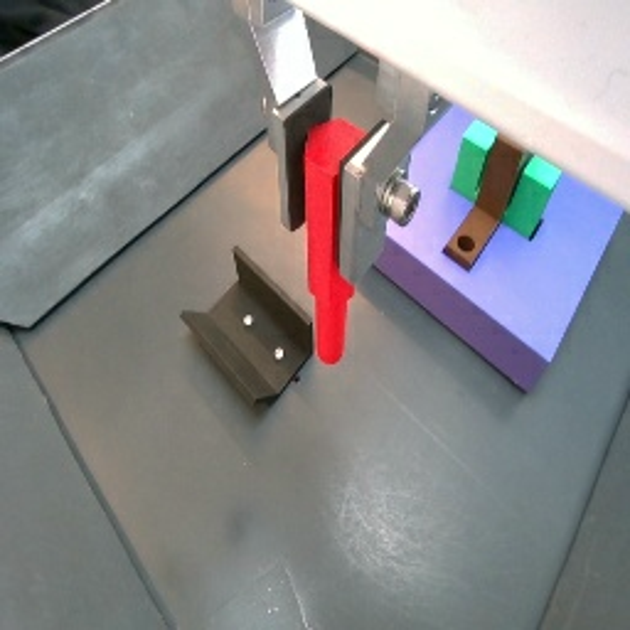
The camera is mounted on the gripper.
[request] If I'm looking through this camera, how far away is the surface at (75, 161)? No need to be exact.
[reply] 0.48 m.
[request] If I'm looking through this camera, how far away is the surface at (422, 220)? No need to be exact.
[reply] 0.44 m.
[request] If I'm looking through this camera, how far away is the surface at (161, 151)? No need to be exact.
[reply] 0.53 m.
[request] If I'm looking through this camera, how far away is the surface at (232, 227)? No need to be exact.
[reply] 0.52 m.
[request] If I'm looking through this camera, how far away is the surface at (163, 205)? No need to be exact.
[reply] 0.53 m.
